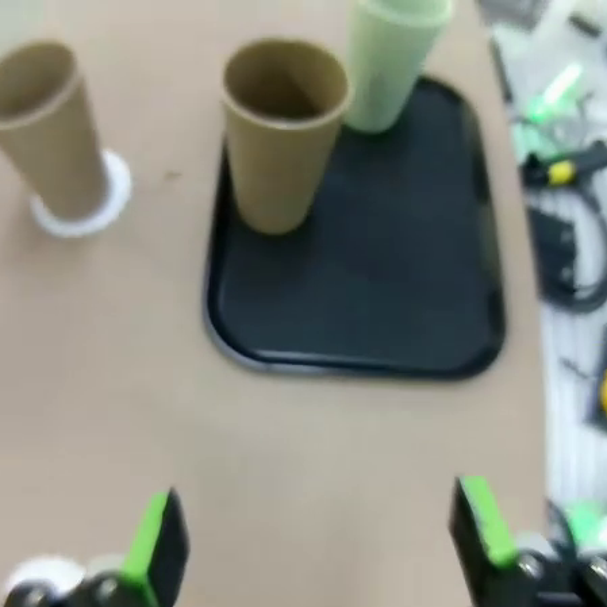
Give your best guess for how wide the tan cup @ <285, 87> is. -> about 0.072 m
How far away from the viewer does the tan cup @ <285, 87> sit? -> about 0.339 m
